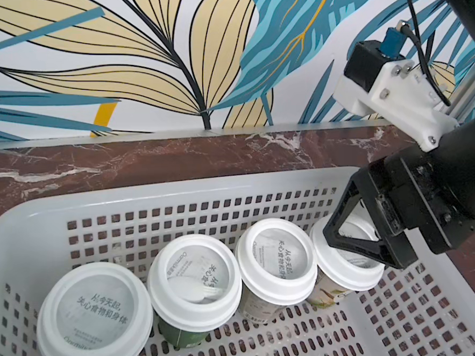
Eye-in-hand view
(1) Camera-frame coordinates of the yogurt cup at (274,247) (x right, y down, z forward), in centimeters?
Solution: (3.4, 6.0, 31.8)
